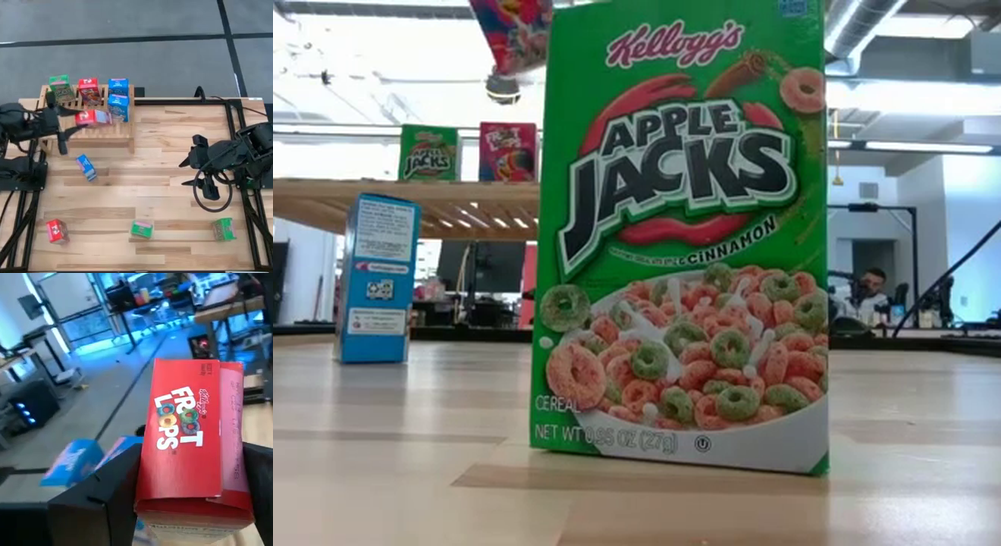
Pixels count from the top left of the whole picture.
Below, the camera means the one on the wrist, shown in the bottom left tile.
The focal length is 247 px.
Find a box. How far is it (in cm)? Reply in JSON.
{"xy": [190, 447], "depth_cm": 9.2}
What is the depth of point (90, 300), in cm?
436.5
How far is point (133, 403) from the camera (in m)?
2.97
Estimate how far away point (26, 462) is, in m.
2.52
